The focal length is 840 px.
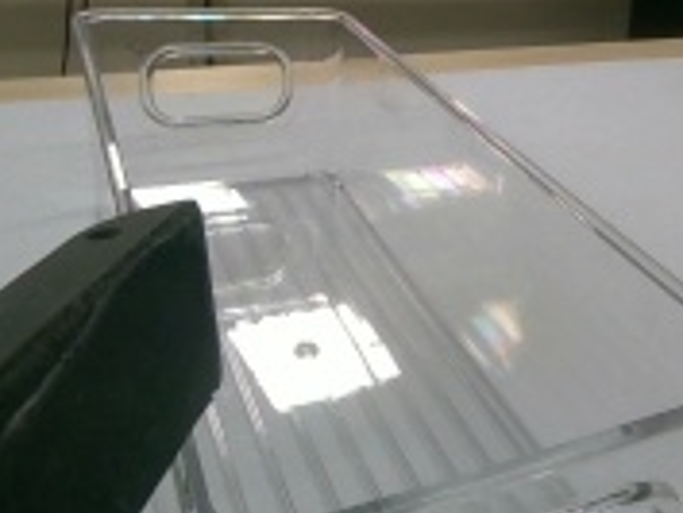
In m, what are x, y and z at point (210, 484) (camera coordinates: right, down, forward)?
(-0.031, 0.056, 0.227)

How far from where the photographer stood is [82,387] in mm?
74

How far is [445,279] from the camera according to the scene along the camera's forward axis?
27.4cm

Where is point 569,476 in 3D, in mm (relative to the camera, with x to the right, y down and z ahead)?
(35, 34, 129)

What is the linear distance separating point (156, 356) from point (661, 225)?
0.298 metres

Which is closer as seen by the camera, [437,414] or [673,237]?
[437,414]

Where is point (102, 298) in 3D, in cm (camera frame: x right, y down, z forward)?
(-1.9, 0.3, 7.7)

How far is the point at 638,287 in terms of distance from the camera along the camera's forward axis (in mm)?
172

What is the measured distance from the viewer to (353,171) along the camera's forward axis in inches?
13.67

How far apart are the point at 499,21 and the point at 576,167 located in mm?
1556

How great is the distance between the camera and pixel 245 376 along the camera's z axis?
0.263m

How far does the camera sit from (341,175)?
1.173 ft

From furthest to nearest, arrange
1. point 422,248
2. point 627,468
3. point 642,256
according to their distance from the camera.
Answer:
point 422,248 > point 642,256 > point 627,468

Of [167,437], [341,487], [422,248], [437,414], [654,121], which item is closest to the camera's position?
[167,437]

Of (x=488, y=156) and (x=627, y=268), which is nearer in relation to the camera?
(x=627, y=268)

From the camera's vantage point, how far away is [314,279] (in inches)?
11.99

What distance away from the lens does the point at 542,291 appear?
0.700 feet

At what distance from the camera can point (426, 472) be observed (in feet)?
0.739

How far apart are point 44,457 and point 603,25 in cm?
209.7

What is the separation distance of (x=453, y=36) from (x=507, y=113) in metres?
1.435

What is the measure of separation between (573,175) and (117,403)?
13.11 inches

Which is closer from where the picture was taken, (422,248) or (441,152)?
(441,152)

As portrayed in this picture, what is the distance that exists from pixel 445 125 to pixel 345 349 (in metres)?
0.076
